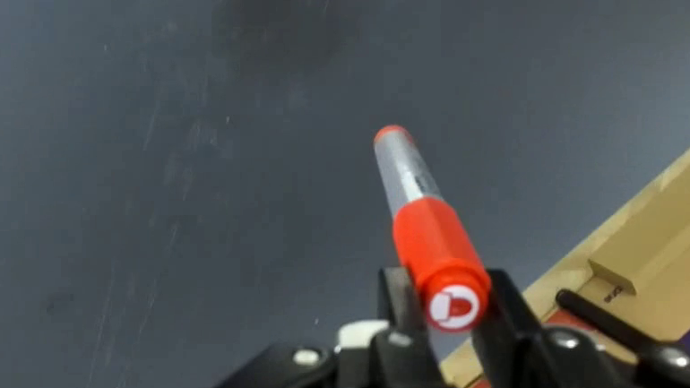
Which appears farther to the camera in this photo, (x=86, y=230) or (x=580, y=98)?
(x=580, y=98)

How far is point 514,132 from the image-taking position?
0.555 meters

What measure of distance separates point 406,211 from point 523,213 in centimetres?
42.1

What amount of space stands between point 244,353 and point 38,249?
173 mm

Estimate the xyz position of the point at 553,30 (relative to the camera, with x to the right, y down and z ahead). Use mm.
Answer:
(166, -130, 541)

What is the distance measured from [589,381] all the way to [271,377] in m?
0.054

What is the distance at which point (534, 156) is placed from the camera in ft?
1.878

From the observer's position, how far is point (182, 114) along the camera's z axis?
43.1 centimetres

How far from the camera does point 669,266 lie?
176.8 cm

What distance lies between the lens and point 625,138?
2.010 ft

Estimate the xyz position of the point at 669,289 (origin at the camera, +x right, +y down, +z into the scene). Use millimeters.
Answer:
(839, 250, 1708)

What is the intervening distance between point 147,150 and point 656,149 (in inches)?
18.55

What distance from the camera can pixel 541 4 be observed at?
52.9 centimetres

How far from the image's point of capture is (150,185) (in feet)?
1.428

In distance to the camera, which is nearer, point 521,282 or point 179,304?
point 179,304

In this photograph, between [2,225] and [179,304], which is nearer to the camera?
[2,225]

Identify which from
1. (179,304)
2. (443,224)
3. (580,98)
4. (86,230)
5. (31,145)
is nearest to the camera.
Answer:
(443,224)

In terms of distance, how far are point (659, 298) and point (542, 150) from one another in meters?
1.332

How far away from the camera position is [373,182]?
510 mm

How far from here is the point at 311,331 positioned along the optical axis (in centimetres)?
52.7

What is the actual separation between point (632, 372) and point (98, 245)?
37.8cm

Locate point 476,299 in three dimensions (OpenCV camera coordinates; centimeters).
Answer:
(3.1, 2.5, 15.5)

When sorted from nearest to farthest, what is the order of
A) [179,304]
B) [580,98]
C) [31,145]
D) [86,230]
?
[31,145] < [86,230] < [179,304] < [580,98]
